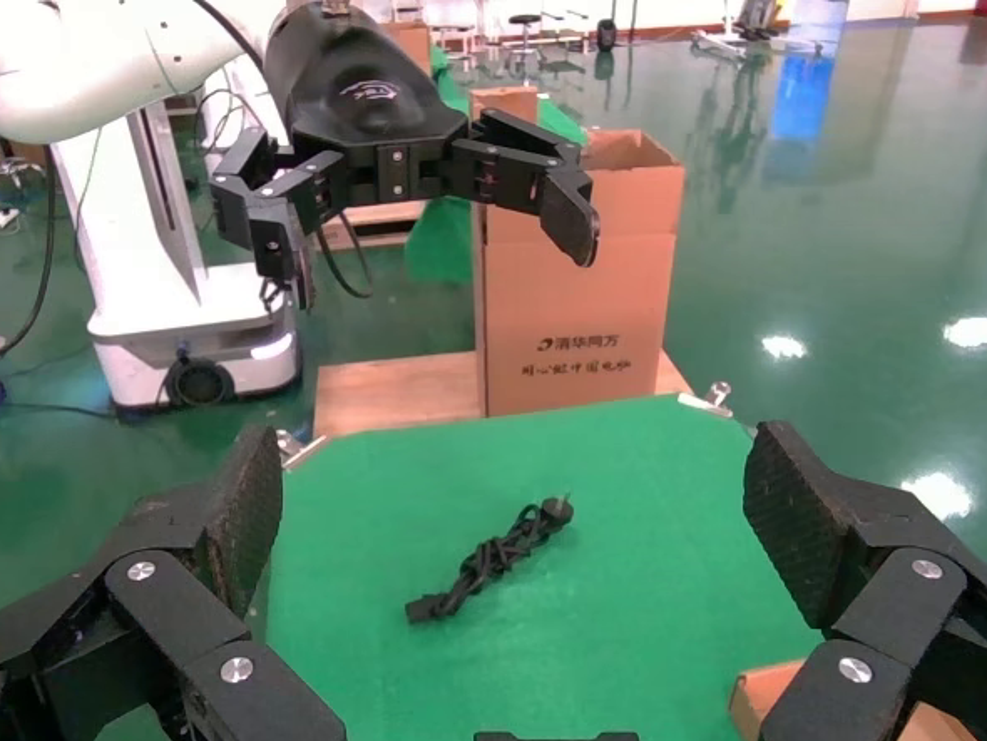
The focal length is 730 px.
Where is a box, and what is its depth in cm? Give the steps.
Pixel: (567, 316)
Edges: (475, 273), (669, 273)
Size in the image = 669 - 475 = 194 px
Actual size ≈ 39.4 cm
Distance = focal length × actual size / size in the image = 730 × 39.4 / 194 = 148.3 cm
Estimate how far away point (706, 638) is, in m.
0.665
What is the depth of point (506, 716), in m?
0.608
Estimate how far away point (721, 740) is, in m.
0.582
